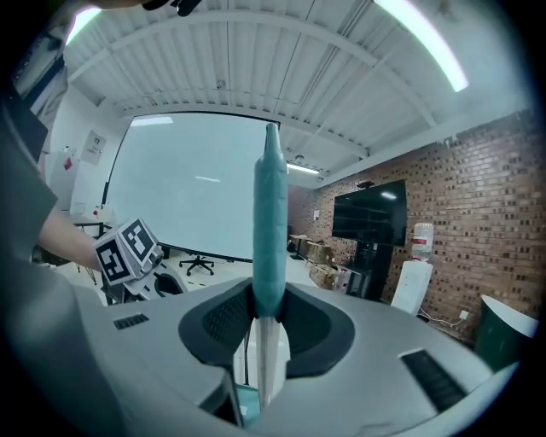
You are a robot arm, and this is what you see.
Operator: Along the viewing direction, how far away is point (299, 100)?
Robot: ~1.466 m
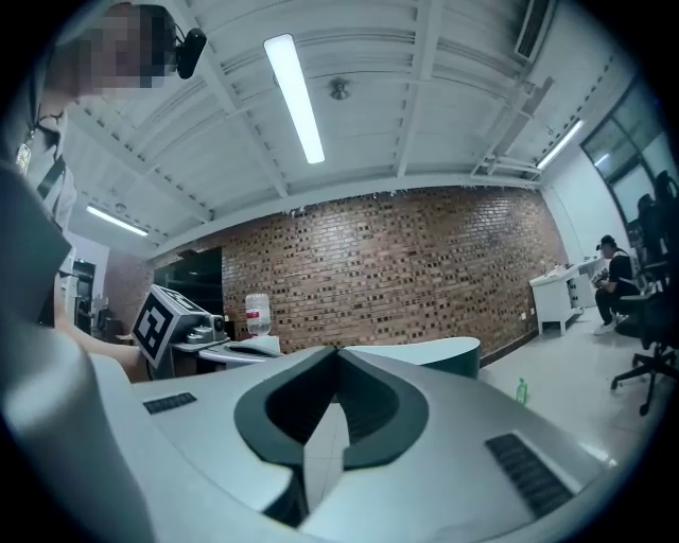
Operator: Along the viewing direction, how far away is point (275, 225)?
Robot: ~2.030 m
